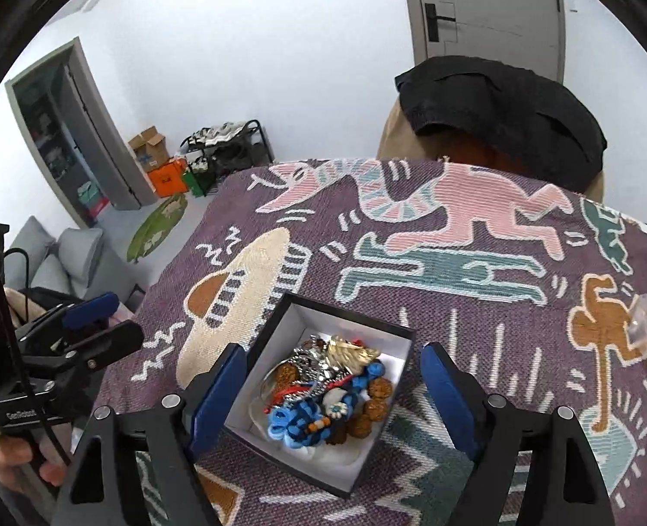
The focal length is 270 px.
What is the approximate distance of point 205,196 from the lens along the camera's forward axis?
1987mm

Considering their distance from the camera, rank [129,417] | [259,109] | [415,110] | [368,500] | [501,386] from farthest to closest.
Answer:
1. [259,109]
2. [415,110]
3. [501,386]
4. [368,500]
5. [129,417]

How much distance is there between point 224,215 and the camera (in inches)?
15.29

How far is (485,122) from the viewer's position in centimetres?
38.7

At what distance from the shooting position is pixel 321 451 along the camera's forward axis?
16.3 centimetres

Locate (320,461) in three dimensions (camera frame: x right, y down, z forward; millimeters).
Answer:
(-3, 147, 158)

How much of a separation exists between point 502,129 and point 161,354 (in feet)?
2.180

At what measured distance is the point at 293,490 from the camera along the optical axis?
14.8cm

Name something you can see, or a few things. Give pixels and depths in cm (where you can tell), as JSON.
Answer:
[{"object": "purple woven cloth", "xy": [415, 325]}, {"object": "grey door", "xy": [489, 17]}, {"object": "box", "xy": [285, 320], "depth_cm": 20.4}]

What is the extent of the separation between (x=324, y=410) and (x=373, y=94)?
62.20 inches

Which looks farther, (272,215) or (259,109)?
(259,109)

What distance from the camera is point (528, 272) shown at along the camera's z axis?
224 millimetres

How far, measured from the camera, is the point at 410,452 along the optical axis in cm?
15.3

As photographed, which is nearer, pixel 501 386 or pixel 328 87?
pixel 501 386

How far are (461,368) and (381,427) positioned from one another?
0.101 metres

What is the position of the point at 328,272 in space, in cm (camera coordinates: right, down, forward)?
(0.5, 1.0, 28.0)

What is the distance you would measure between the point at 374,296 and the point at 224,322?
6.21 inches

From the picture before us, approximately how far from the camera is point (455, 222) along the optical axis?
29.0cm
